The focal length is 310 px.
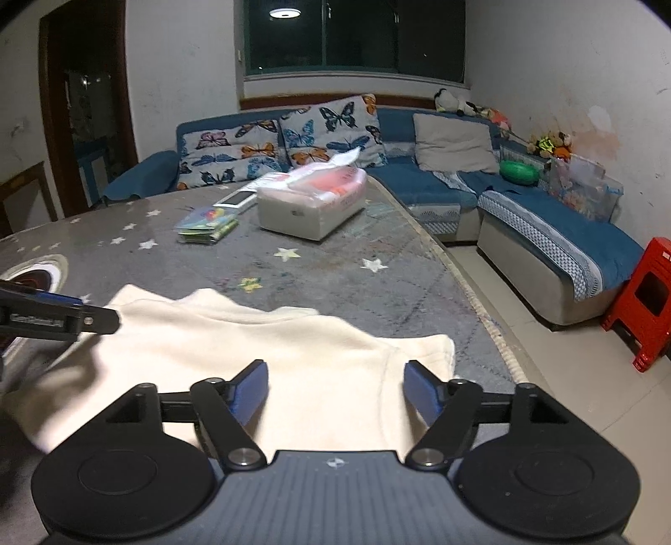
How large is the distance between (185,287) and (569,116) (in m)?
2.27

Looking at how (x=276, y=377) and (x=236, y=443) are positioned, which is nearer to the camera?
(x=236, y=443)

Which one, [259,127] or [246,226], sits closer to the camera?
[246,226]

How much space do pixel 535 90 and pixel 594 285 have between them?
1631mm

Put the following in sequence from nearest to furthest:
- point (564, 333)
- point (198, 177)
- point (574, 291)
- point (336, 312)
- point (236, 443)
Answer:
point (236, 443)
point (336, 312)
point (574, 291)
point (564, 333)
point (198, 177)

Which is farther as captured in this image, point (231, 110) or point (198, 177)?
point (231, 110)

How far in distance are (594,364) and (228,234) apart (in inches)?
55.23

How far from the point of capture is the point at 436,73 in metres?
2.32

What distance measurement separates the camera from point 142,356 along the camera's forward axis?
0.568 ft

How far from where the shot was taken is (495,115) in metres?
1.92

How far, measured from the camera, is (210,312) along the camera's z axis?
209mm

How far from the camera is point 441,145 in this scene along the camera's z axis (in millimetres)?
1808

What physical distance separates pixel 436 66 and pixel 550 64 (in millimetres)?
1240

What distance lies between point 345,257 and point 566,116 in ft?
7.01

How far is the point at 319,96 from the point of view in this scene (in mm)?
1980

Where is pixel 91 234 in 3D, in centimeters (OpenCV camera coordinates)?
(-40.4, -9.3, 39.5)

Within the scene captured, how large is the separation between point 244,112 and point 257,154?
1.207 ft

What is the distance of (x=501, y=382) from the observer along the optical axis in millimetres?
182

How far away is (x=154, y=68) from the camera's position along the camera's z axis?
1.41m

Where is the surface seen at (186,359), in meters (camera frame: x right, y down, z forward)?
(-0.093, 0.044, 0.177)

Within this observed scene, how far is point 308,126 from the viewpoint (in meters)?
1.68

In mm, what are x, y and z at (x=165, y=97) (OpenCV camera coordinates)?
(-1130, -1288, 1562)

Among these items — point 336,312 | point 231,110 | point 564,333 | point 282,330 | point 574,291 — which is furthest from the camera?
point 231,110
